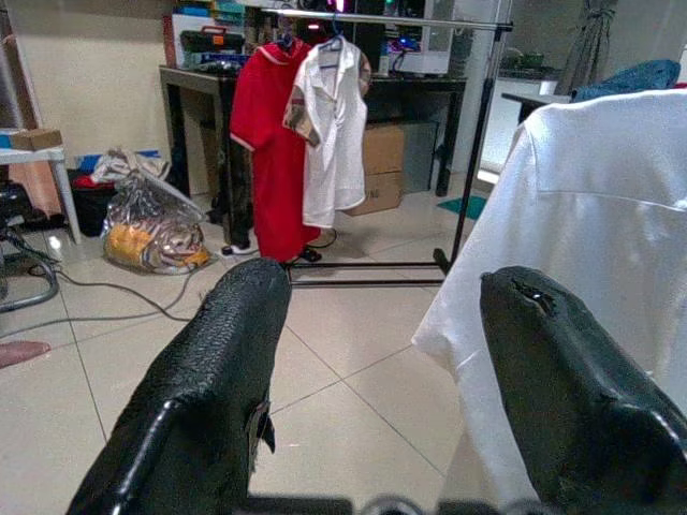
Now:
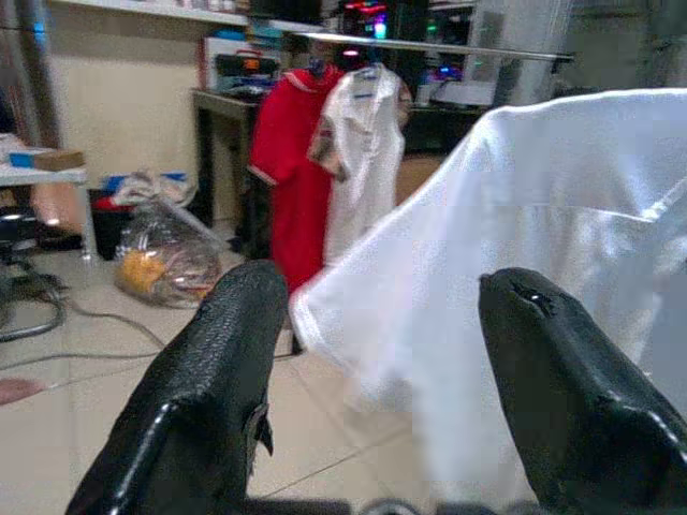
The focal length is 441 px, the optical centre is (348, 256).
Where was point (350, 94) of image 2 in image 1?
[317, 66]
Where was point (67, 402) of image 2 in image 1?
[77, 357]
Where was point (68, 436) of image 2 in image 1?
[83, 382]
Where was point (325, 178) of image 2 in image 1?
[300, 143]
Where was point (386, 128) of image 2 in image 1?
[350, 96]
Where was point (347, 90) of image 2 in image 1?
[313, 62]
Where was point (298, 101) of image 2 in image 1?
[271, 73]
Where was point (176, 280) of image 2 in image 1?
[163, 248]
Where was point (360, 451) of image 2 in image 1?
[343, 378]
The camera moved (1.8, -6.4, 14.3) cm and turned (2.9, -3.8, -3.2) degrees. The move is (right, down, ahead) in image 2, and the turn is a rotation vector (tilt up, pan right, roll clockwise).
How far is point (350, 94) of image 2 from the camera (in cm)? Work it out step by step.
Same point in image 1: (317, 66)
Lens distortion: small
Corrected for the turn = (317, 66) rotated by (-2.9, 3.8, 3.2) degrees = (356, 92)
Parallax in x = 356 − 350 = 6 px, too small to triangulate
Depth ≈ 110.8 cm
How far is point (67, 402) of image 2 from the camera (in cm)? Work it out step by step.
Same point in image 1: (77, 357)
Lens distortion: small
Corrected for the turn = (77, 357) rotated by (-2.9, 3.8, 3.2) degrees = (107, 362)
Parallax in x = 107 − 67 = 40 px
Pixels from centre = 107 − 348 = -241 px
Depth = (focal length × move right − pixels from centre × move ahead) / parallax = (441 × 1.8 − (-241) × 14.3) / 40 = (793.8 − (-3446.3)) / 40 = 4240.1 / 40 = 106.0 cm
